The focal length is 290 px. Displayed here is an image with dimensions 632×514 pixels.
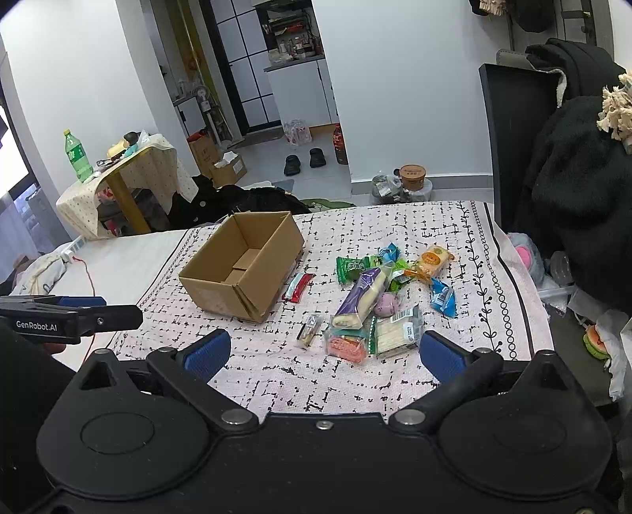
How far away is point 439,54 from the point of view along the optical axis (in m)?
1.068

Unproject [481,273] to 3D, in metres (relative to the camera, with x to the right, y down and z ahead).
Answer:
(0.261, 0.021, 0.445)

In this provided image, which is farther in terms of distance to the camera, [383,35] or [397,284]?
[383,35]

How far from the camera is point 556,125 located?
33.2 centimetres

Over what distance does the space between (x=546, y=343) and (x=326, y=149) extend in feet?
7.396

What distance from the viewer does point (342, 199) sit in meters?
1.670

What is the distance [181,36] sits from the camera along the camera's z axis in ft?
7.649

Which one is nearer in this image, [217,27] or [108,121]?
[108,121]

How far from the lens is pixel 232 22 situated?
2331mm

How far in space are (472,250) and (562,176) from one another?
0.705ft

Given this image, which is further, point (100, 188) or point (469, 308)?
point (100, 188)

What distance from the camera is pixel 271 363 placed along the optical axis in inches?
15.25

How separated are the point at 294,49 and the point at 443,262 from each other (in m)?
2.680

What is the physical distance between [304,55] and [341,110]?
1410 millimetres

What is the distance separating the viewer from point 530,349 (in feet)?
1.056

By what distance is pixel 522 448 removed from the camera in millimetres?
39

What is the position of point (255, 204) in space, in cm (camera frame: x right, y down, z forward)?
(-33.5, -27.5, 138.9)

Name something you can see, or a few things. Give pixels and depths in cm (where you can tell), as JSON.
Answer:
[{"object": "purple pack", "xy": [358, 299], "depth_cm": 43.4}, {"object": "small clear stick", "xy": [309, 330]}, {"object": "green bottle", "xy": [77, 152]}, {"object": "orange pink pack", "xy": [346, 345], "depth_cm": 40.6}, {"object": "red snack bar", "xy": [298, 288], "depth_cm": 53.9}]
